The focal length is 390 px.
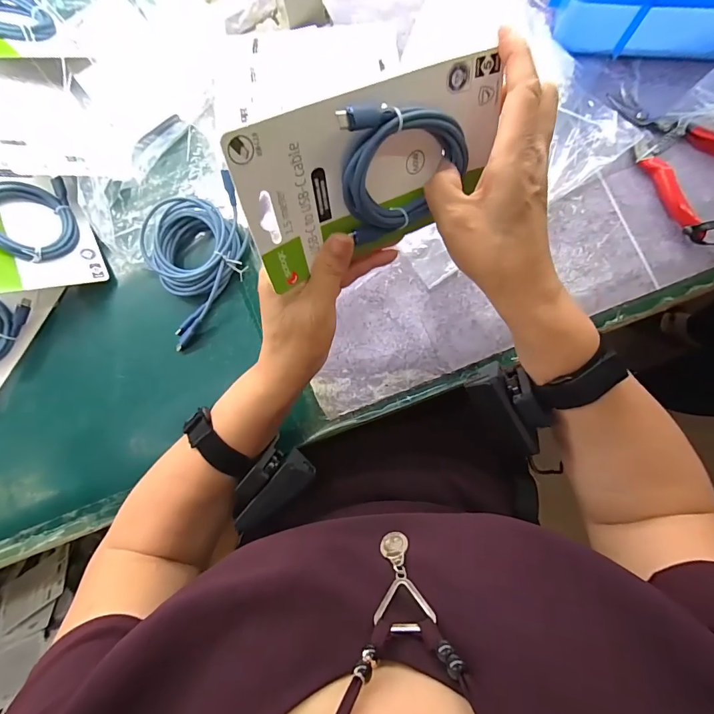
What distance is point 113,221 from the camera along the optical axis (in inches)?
15.72

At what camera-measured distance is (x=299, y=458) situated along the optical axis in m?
0.320

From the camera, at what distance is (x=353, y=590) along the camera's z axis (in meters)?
0.215

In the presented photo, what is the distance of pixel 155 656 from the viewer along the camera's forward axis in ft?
0.584

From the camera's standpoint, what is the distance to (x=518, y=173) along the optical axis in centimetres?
21.9

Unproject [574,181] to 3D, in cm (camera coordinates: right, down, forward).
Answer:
(20.9, -16.8, 37.5)

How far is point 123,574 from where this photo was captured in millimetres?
282

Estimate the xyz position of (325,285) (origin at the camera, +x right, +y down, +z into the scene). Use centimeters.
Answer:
(-2.1, -4.7, 26.0)

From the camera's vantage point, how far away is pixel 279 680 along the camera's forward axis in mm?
179

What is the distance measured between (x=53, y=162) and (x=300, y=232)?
0.988ft

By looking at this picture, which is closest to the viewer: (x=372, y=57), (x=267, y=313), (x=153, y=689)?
(x=153, y=689)

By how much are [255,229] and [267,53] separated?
0.305m

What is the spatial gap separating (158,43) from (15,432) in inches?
17.32

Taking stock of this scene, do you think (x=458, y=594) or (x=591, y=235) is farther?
(x=591, y=235)

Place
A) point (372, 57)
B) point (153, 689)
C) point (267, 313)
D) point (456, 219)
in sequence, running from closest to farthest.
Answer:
point (153, 689) → point (456, 219) → point (267, 313) → point (372, 57)

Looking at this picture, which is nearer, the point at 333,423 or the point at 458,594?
the point at 458,594

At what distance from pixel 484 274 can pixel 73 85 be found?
1.605 ft

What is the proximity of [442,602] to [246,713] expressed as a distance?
4.08 inches

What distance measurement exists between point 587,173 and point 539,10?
0.600ft

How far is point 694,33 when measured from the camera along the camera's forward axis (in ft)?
1.167

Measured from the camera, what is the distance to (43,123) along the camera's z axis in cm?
38.5

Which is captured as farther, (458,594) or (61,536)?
(61,536)

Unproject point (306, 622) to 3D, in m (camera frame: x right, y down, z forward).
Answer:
(-0.026, 0.135, 0.199)
